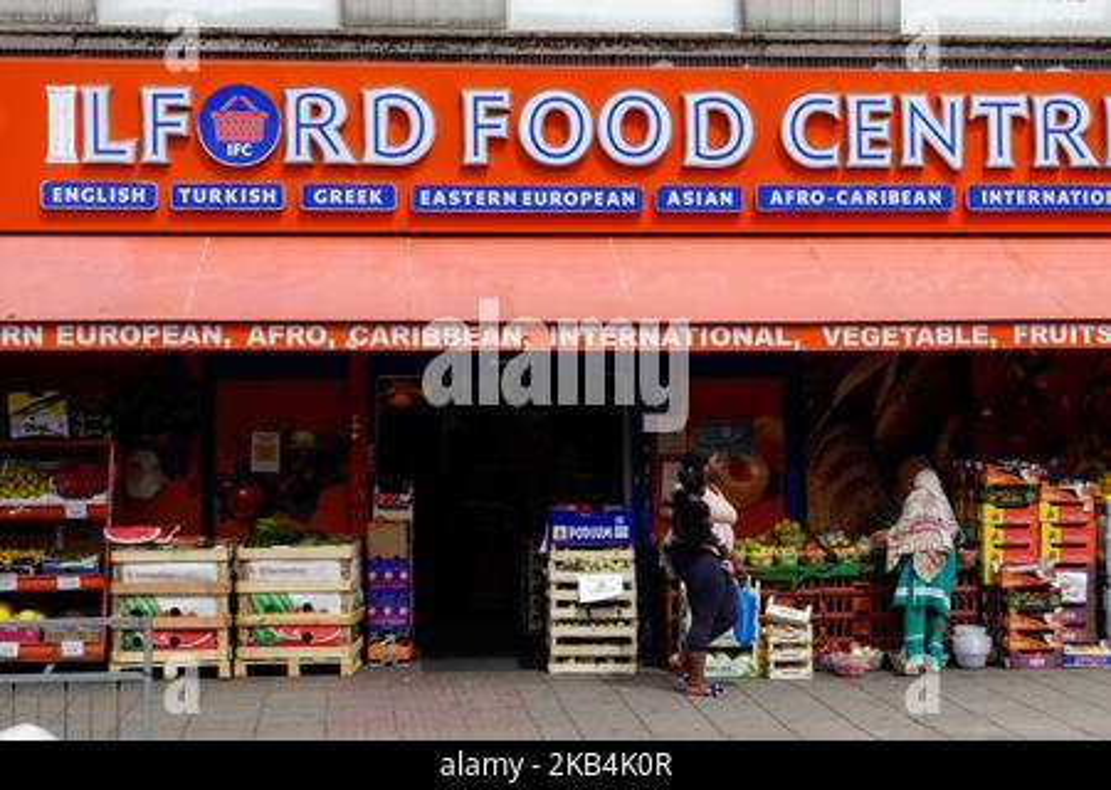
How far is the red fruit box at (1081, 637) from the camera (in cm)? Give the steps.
Edge pixels: (1061, 637), (1097, 637)
Actual span ≈ 29.1 cm
Span in the image = 1097 − 1061 = 36 px
Focal length ≈ 1690 px
Depth = focal length × actual span ÷ span in the image = 1690 × 29.1 ÷ 36 = 1366.1 cm
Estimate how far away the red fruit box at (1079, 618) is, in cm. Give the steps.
Edge pixels: (1060, 618), (1094, 618)
Actual span ≈ 27.4 cm
Span in the image = 1094 − 1060 = 34 px
Depth = focal length × actual span ÷ span in the image = 1690 × 27.4 ÷ 34 = 1361.9 cm
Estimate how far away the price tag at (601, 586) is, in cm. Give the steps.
Edge pixels: (577, 589), (624, 586)
Actual span ≈ 35.7 cm
Span in the image = √((624 − 577)² + (589 − 586)²) = 47 px
Depth = focal length × actual span ÷ span in the image = 1690 × 35.7 ÷ 47 = 1283.7 cm
